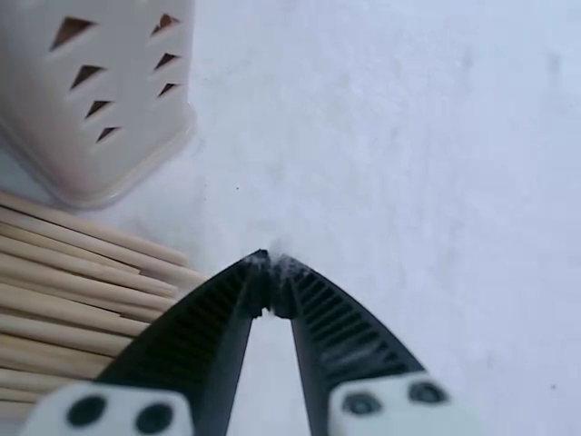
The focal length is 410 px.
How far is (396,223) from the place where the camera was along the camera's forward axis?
0.21 meters

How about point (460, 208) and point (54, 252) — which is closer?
point (54, 252)

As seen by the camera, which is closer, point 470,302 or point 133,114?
point 133,114

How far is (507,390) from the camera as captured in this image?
0.20m

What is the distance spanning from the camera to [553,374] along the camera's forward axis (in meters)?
0.20

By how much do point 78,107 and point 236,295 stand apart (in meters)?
0.07

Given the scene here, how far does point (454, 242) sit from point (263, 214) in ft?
0.33

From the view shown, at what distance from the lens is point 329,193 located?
206 mm

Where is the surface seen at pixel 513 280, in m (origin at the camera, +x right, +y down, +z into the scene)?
(0.112, 0.032, 0.215)

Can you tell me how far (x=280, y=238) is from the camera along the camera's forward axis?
0.631 feet

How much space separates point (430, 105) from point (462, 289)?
0.11 metres

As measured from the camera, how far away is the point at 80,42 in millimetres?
96

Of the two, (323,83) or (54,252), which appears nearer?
(54,252)

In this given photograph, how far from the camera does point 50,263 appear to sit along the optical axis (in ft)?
0.53

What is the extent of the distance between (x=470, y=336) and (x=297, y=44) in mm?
181

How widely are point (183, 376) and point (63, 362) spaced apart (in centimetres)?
9.5

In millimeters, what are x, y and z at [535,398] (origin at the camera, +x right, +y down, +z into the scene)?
(113, 86, 196)

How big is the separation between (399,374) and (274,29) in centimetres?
20.7

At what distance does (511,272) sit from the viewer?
0.22m

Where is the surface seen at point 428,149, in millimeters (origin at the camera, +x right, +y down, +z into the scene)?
(73, -39, 231)

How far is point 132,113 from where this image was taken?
0.462 feet
